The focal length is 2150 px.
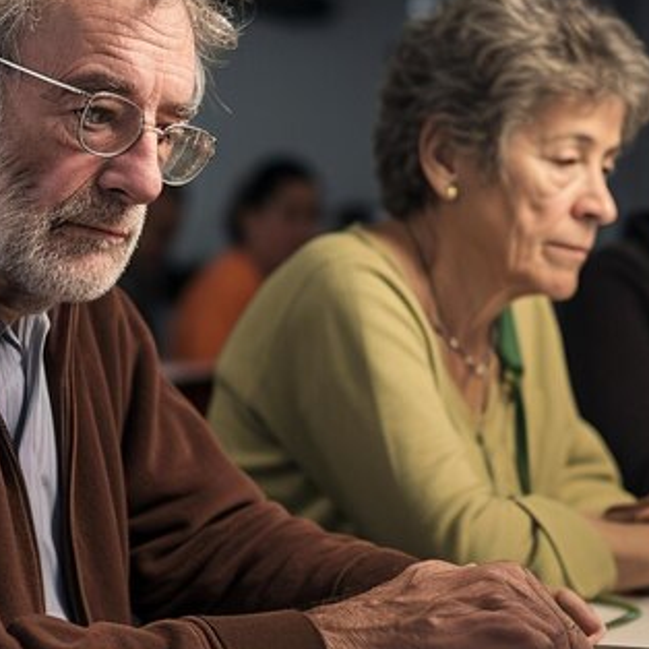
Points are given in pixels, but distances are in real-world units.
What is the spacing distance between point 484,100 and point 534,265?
0.71 feet

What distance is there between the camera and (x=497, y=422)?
9.01ft

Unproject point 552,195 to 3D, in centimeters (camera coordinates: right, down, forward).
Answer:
(28, -16, 268)

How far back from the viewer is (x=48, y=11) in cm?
177

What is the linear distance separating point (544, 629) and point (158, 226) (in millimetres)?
6257

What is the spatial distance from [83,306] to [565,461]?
998 millimetres

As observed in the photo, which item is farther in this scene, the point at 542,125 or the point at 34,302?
the point at 542,125

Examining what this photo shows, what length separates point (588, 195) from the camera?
8.89 ft

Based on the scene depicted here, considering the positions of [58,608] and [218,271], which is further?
[218,271]

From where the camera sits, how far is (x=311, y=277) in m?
2.53

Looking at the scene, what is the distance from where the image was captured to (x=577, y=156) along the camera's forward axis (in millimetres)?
2707

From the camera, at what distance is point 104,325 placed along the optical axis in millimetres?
2073

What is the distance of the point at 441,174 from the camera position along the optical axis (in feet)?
8.93

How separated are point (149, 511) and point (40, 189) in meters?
0.41

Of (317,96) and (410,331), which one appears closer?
(410,331)

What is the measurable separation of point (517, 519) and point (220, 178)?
11.6 meters

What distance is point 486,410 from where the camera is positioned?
2.74 m

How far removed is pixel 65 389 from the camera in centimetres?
193

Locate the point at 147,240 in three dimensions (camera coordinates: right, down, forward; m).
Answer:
(-0.59, -0.28, 7.19)

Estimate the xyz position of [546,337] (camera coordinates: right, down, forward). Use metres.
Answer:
(0.30, 0.02, 2.88)

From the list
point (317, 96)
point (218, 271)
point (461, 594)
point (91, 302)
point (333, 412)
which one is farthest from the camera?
point (317, 96)

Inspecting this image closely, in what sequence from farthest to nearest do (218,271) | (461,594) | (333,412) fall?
(218,271) > (333,412) > (461,594)

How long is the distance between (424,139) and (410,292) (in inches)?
9.7
